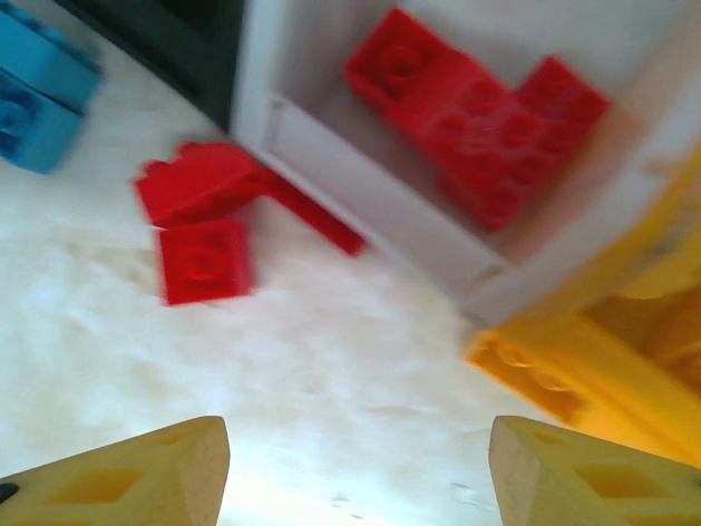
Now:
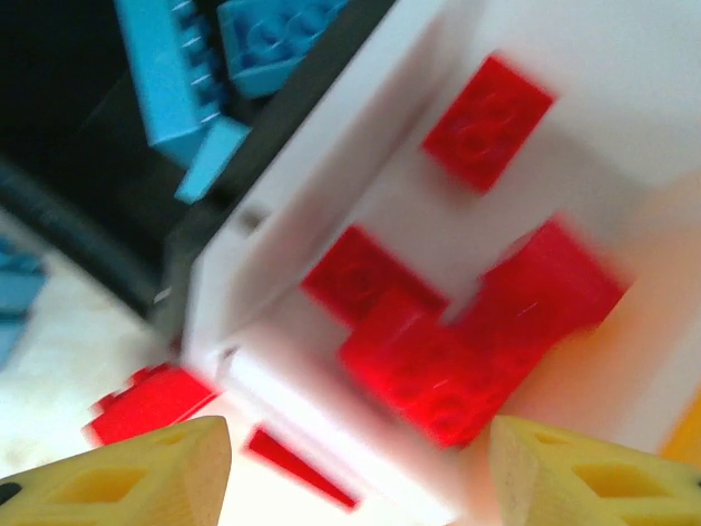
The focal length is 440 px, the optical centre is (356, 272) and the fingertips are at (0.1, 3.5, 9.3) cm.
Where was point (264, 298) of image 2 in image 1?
[310, 76]
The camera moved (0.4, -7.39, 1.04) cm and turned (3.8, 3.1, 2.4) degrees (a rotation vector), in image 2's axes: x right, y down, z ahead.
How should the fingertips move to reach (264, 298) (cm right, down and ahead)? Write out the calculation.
Same point in image 1: (310, 76)
Lens distortion: small
With the camera's turn undone = (310, 76) rotated by (-3.8, -3.1, -2.4) degrees = (280, 111)
Shift in y = 111 - 298 = -187 px
Pixels from centre = 111 - 272 = -161 px
Depth = (focal length · move down - pixels from centre · move ahead) / shift = (440 · (-7.39) - (-161) · 1.04) / (-187) = (-3251.6 - (-167.44)) / (-187) = -3084.16 / (-187) = 16.5 cm
Right of the camera = (x - centre x) · depth / focal length = (264 - 356) · 16.5 / 440 = -3.5 cm
Down from the camera = (y - centre y) · depth / focal length = (298 - 272) · 16.5 / 440 = 1.0 cm
From the fingertips = (right, down, depth) - fingertips = (-3.5, 1.0, 16.5) - (0.1, 3.5, 9.3) = (-3.6, -2.5, 7.2) cm
If I closed now, would that point be between the fingertips? no
